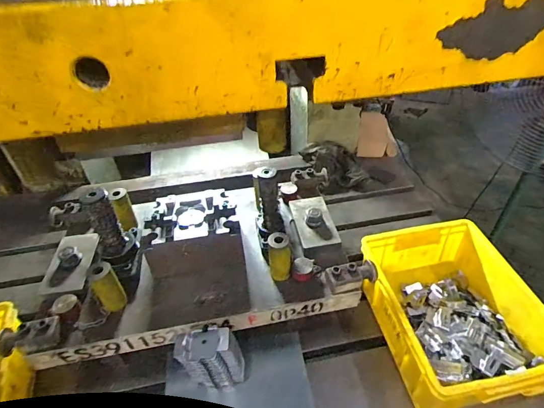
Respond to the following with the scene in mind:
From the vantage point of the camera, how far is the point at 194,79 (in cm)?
27.8

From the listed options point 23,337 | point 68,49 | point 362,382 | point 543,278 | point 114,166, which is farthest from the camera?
point 543,278

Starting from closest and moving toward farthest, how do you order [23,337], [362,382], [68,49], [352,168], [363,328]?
[68,49], [23,337], [362,382], [363,328], [352,168]

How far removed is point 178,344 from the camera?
0.61 m

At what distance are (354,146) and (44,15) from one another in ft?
3.46

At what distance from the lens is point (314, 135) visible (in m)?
1.14

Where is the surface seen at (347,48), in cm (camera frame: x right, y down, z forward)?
(5.9, -12.0, 28.2)

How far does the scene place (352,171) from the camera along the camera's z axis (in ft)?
3.68

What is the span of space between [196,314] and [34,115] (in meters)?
0.49

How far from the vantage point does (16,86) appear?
0.27m

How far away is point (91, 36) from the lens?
0.810ft

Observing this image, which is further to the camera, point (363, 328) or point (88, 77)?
point (363, 328)

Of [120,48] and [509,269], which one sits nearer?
[120,48]

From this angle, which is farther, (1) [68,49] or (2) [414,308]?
(2) [414,308]

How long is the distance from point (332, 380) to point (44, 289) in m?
0.58

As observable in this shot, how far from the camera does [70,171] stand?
108.6cm

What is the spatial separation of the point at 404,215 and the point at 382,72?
0.78m

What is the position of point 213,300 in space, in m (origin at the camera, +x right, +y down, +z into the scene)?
(-0.108, 0.181, 0.693)

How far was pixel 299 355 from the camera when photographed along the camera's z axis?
0.73 m

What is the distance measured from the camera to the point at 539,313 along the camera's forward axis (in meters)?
0.65

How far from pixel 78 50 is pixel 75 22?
0.061ft

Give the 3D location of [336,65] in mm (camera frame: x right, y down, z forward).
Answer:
(52, -110, 289)

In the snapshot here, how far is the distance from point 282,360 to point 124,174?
0.98 meters
